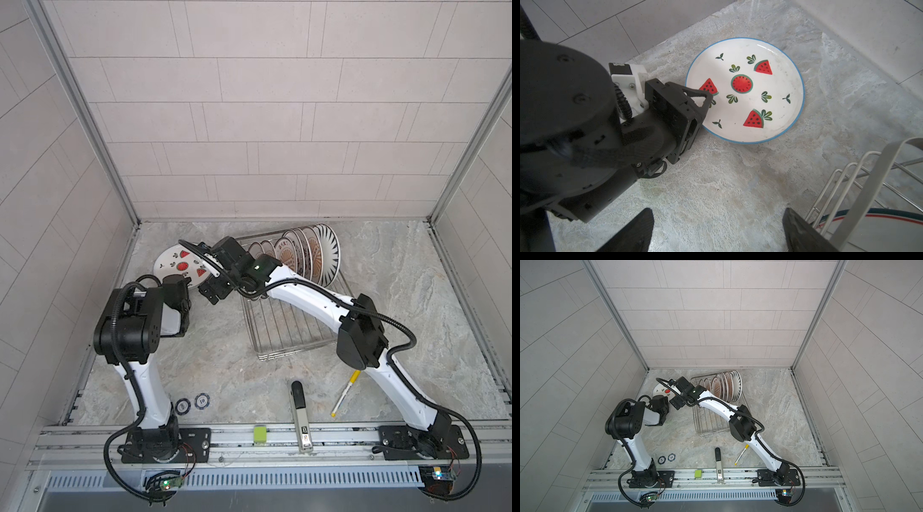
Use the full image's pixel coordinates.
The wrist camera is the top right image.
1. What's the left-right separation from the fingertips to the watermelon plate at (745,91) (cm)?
For the fingers to line up with the watermelon plate at (745,91), the hand should shift 6.0 centimetres right.
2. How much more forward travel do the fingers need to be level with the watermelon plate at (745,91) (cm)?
For the fingertips to be even with the watermelon plate at (745,91), the arm must advance 20.6 centimetres.
